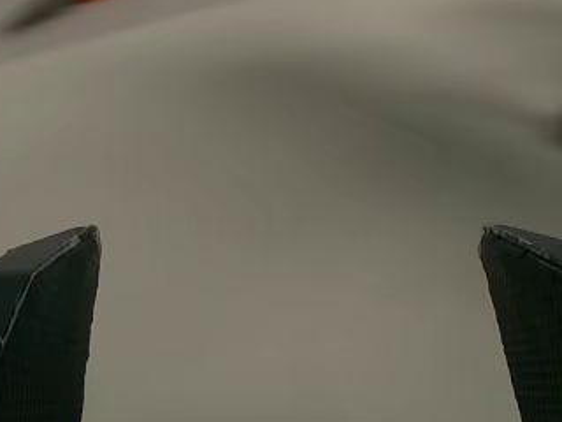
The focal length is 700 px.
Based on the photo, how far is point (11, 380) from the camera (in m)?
0.07

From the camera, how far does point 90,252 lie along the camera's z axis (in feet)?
0.32

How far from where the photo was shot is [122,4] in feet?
1.53

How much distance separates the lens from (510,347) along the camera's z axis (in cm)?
10.0

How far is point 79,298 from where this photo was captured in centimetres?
9.3

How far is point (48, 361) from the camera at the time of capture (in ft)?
0.25
